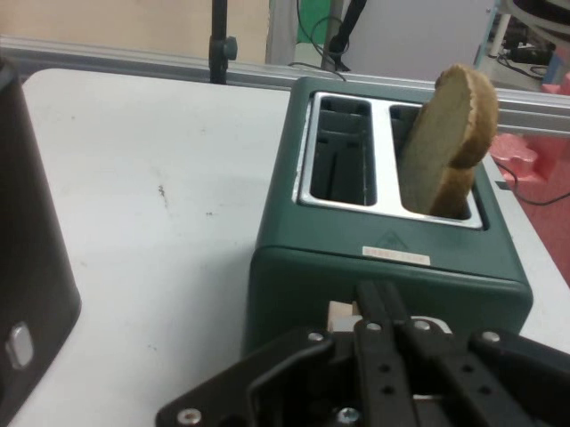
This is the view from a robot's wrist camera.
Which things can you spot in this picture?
I can see a toaster, a slice of bread, a white tabletop, black gripper parts, a dark object at the left, metal rails and some cables.
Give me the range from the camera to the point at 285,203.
0.259 metres
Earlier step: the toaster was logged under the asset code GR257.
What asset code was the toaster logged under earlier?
The toaster was logged under the asset code GR257.
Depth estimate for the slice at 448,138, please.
0.287 metres
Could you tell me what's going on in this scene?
A green toaster with two slots sits on a white tabletop, and a slice of bread stands in its right-hand slot while the left one looks empty. Black gripper parts reach in from the bottom edge, and a dark object stands at the left. Behind the table there are metal rails, cables and some pinkish-red material.
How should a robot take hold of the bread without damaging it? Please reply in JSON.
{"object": "slice of bread", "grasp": "pinch the exposed upper part across its two flat faces", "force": "gentle, so the bread is not crushed", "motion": "lift straight up along the slot", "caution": "avoid touching the metal around the slots, which may be hot"}
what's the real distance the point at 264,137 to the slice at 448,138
0.394 metres
